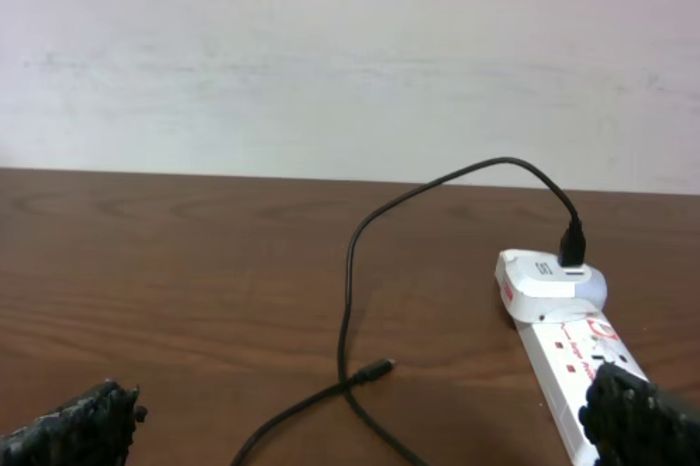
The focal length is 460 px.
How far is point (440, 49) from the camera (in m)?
0.523
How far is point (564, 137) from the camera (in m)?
0.560
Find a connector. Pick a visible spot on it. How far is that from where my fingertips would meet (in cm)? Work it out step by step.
Where the fingertips would meet: pixel (344, 419), depth ~ 9.5 cm
Connector: pixel (572, 245), depth ~ 32.8 cm
Forward = object depth - fingertip depth = 32.8 - 9.5 = 23.3 cm
Right of the fingertips ~ 16.4 cm
Down from the fingertips ~ -3.9 cm
Straight-line distance = sqrt(forward**2 + right**2 + down**2) = sqrt(23.3**2 + 16.4**2 + (-3.9)**2) = 28.8 cm
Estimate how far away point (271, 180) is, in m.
0.600
